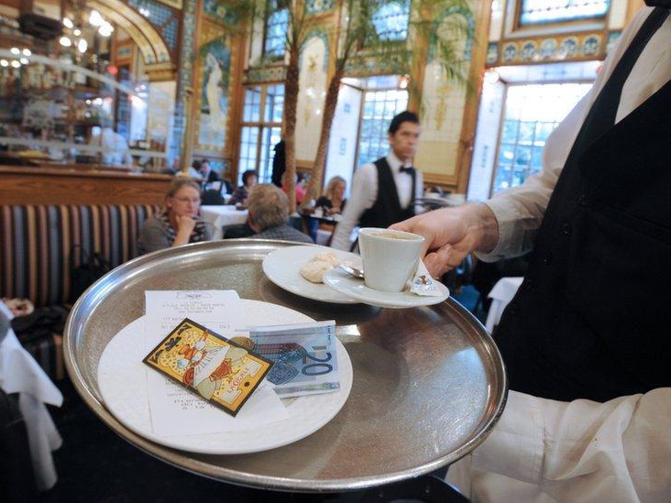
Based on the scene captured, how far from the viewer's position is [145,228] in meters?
3.24

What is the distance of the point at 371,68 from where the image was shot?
9.33m

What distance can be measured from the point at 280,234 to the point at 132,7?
624cm

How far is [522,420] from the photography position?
1.92ft

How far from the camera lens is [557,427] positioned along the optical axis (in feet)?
1.89

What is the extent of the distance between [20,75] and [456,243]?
516 centimetres

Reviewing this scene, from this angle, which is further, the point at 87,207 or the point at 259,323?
the point at 87,207

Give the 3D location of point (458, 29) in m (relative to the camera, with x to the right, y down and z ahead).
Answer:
(2.11, -3.78, 7.69)

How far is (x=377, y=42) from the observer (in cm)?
623

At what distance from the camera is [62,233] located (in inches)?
125

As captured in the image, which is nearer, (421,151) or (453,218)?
(453,218)

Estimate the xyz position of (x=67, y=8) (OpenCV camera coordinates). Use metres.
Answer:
(-3.95, -3.59, 6.92)

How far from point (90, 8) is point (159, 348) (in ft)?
28.6

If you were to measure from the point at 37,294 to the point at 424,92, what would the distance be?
25.3 ft

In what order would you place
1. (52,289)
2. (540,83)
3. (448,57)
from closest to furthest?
1. (52,289)
2. (448,57)
3. (540,83)

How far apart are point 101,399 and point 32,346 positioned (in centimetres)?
239

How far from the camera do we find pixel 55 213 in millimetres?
3171

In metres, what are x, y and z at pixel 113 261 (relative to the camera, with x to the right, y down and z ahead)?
(-1.62, 0.07, 3.41)

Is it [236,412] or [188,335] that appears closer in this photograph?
[236,412]

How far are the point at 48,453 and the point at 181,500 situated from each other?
570 mm

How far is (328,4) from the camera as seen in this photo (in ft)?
32.7

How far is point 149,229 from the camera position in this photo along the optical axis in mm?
3226

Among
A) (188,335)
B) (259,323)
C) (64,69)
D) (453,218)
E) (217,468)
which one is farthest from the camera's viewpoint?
(64,69)
